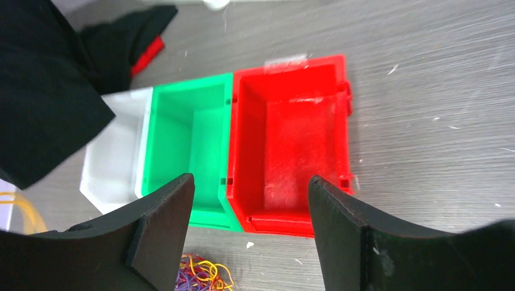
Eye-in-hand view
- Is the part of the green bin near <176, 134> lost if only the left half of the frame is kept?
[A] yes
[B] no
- [B] no
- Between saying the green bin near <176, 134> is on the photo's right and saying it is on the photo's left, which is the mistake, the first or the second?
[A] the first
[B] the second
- [A] the first
